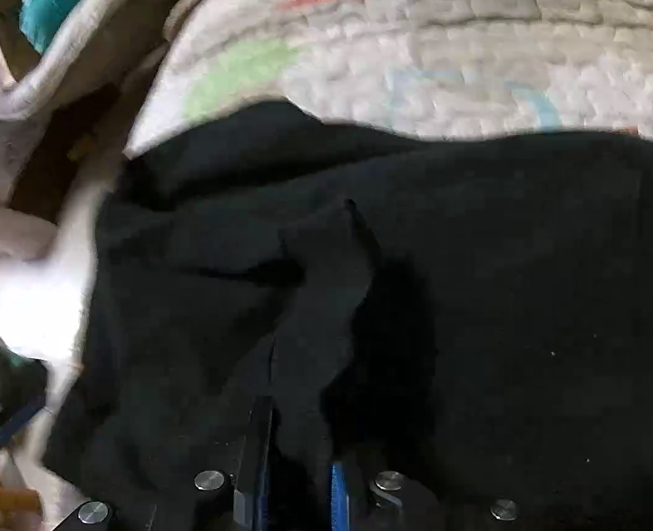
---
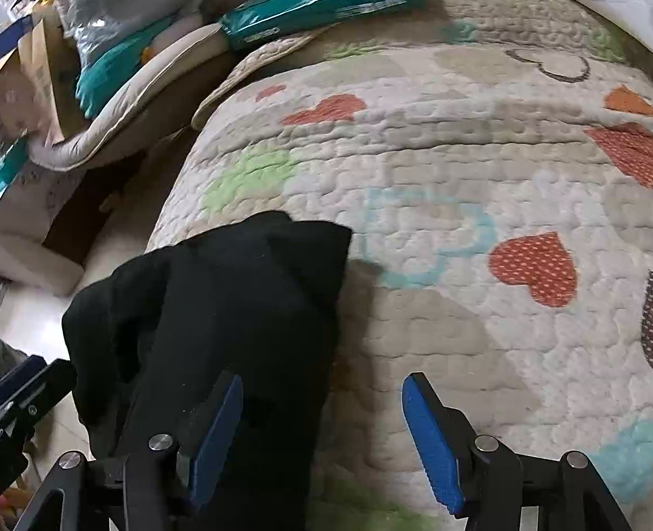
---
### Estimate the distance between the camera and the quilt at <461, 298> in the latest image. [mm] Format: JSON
{"value_mm": 197}

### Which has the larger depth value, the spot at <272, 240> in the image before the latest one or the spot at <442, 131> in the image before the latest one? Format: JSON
{"value": "spot at <442, 131> in the image before the latest one"}

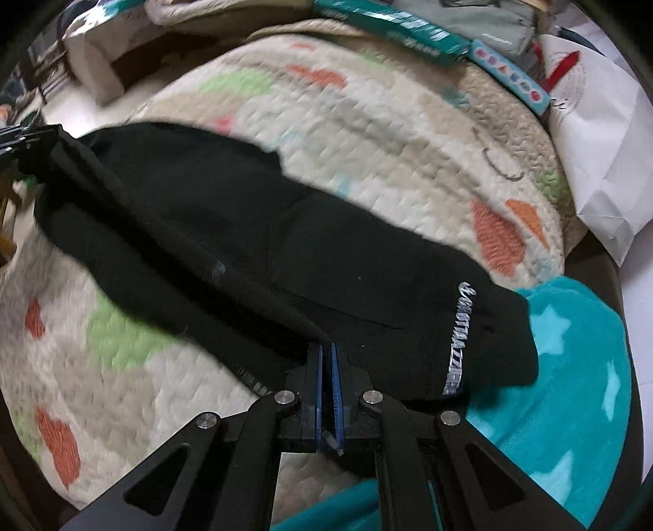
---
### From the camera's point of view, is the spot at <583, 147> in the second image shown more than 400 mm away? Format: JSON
{"value": false}

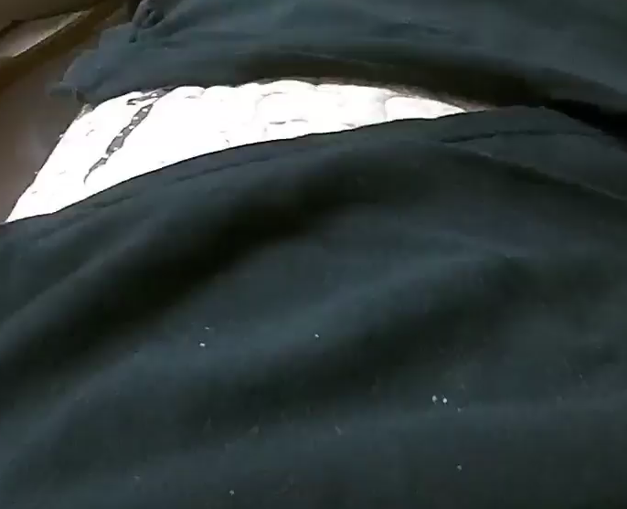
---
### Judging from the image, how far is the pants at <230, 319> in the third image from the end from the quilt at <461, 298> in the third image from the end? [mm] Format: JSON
{"value_mm": 140}

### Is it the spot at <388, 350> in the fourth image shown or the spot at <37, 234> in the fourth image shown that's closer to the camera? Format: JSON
{"value": "spot at <388, 350> in the fourth image shown"}

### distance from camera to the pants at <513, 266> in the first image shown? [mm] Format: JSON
{"value_mm": 119}

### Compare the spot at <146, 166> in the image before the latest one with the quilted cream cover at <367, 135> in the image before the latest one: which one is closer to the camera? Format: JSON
{"value": "spot at <146, 166> in the image before the latest one"}

